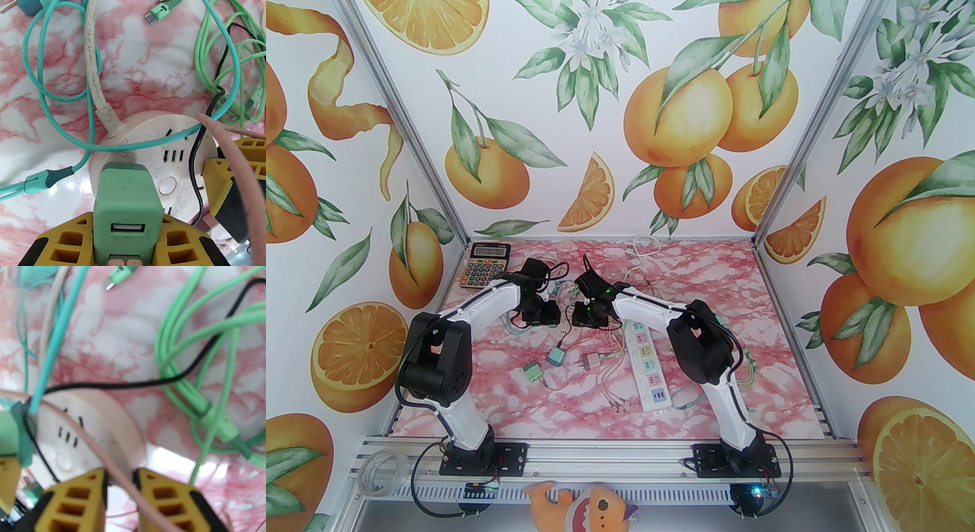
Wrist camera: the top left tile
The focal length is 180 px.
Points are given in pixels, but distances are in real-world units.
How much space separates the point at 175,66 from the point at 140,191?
10.4cm

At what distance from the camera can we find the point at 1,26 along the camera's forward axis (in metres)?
0.081

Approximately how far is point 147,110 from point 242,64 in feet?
0.415

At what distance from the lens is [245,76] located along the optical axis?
15.4 cm

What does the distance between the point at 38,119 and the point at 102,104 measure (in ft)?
0.164

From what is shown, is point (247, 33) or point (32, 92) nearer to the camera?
point (32, 92)

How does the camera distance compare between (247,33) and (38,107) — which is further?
(247,33)

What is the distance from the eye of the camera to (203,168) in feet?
0.403

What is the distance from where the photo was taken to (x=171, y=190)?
0.117 meters

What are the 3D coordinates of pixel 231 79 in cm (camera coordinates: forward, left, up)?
(14.9, -9.9, 5.3)

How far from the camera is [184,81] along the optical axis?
0.135 metres

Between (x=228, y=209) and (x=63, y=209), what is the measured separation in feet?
0.433

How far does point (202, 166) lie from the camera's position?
123 millimetres

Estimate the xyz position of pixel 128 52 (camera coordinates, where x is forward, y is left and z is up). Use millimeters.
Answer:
(117, 3, 58)

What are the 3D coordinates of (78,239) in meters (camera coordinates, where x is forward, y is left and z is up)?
(0.066, 0.024, -0.049)

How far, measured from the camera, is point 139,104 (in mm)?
130

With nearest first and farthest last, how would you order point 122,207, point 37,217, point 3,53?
1. point 122,207
2. point 3,53
3. point 37,217

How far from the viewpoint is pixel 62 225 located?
0.225 feet

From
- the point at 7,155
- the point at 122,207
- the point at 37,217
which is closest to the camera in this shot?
the point at 122,207

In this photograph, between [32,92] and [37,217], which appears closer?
[32,92]

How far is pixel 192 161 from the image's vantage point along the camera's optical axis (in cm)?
10.4

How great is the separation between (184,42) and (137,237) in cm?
13.8

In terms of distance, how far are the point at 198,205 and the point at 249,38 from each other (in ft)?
0.628
